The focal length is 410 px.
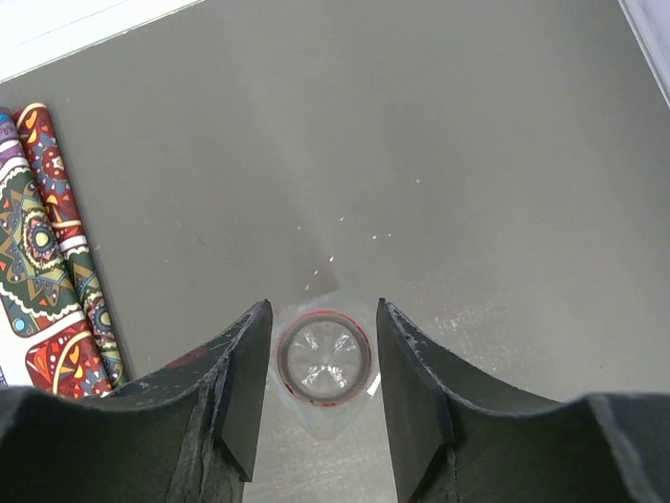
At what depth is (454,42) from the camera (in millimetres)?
289

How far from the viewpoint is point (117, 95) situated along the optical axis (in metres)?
0.296

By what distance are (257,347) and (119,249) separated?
0.215 meters

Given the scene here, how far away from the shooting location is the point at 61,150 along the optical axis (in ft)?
0.964

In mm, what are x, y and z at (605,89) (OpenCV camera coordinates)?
(188, -115, 282)

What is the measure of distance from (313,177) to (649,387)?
0.861 feet

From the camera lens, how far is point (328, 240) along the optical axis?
28.2 cm

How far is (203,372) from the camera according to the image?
8.4cm

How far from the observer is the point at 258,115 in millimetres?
290

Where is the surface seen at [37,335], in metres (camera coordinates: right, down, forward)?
(-0.206, 0.056, 0.281)

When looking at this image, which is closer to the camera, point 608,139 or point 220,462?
point 220,462

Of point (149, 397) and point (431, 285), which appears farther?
point (431, 285)

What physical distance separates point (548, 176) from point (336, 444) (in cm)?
23.1

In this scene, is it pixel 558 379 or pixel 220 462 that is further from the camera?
pixel 558 379

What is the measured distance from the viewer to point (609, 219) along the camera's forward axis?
0.902 ft

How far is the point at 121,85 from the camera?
0.296m

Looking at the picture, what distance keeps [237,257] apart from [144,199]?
0.258ft
